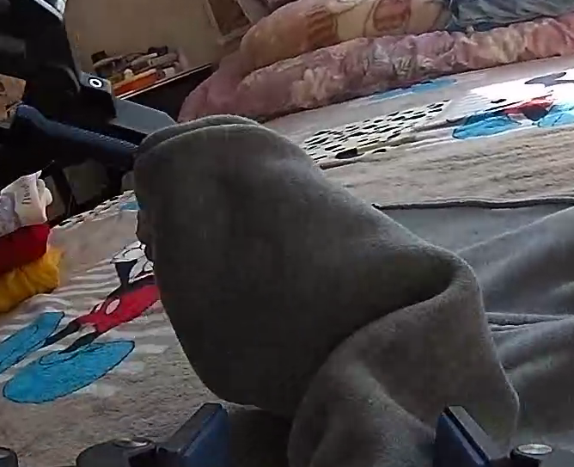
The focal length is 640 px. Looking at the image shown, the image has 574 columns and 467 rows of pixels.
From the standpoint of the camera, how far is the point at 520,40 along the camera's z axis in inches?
45.07

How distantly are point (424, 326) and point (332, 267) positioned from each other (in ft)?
0.094

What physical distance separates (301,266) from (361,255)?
0.053 ft

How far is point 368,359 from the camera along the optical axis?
0.507 ft

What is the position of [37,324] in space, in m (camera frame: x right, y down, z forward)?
(-0.228, 0.080, 0.551)

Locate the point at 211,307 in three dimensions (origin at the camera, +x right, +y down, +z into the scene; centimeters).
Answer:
(-2.2, 2.1, 18.4)

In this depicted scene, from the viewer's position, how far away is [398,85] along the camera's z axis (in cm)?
130.0

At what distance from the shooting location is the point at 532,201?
395mm

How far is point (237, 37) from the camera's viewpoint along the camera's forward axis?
1.975 metres

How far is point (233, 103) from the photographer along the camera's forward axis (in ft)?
5.122

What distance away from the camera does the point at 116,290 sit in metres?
0.568

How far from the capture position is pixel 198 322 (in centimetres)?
18.6

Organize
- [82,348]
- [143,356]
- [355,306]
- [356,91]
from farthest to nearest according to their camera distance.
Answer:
[356,91] > [82,348] > [143,356] > [355,306]

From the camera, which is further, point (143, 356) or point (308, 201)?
point (143, 356)

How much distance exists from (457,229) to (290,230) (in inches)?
9.95

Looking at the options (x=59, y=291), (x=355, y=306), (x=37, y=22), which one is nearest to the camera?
(x=355, y=306)

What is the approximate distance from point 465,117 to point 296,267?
635mm

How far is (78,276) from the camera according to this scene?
680mm

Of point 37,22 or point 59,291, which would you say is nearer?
point 37,22

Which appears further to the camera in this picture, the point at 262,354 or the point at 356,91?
the point at 356,91

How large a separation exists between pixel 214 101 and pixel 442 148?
1.040 metres

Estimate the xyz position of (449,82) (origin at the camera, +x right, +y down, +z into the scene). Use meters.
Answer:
(0.300, -0.283, 1.150)

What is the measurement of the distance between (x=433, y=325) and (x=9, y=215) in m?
0.575
